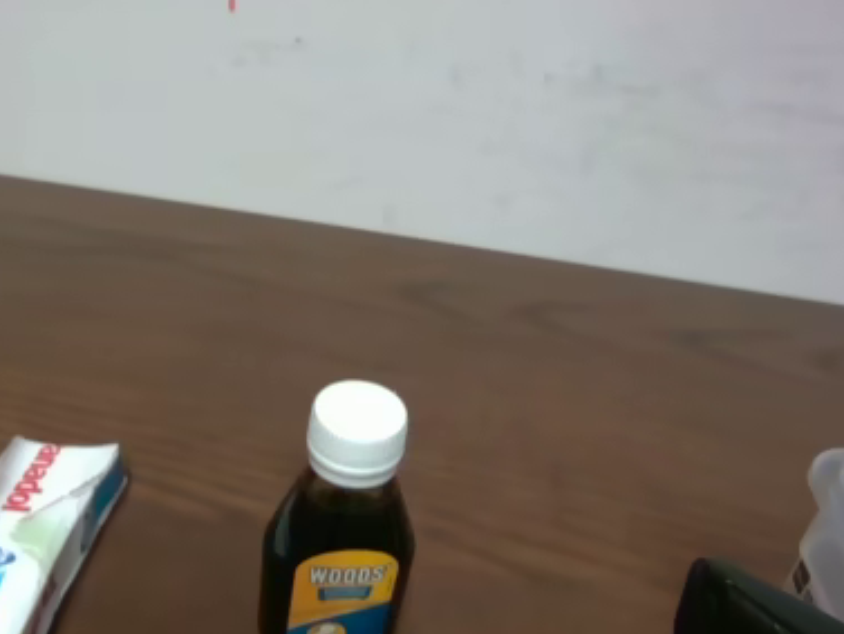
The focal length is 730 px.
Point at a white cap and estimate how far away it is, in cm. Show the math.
Location: (359, 408)
Endpoints: (357, 381), (357, 487)
Size in pixels = 487 - 381 = 106 px
Actual size: about 3.3 cm
Distance from the camera = focal length * actual size / size in pixels = 730 * 3.3 / 106 = 22.7 cm
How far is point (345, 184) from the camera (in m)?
0.60
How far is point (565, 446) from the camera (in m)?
0.39
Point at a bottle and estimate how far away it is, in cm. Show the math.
Location: (339, 543)
Endpoints: (271, 521), (409, 528)
Size in pixels = sqrt((409 - 271)^2 + (528 - 521)^2) = 138 px
Actual size: about 4.6 cm
Distance from the camera = focal length * actual size / size in pixels = 730 * 4.6 / 138 = 24.3 cm
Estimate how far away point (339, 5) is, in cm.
52.9
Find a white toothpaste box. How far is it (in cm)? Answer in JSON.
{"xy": [21, 534], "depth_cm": 26.9}
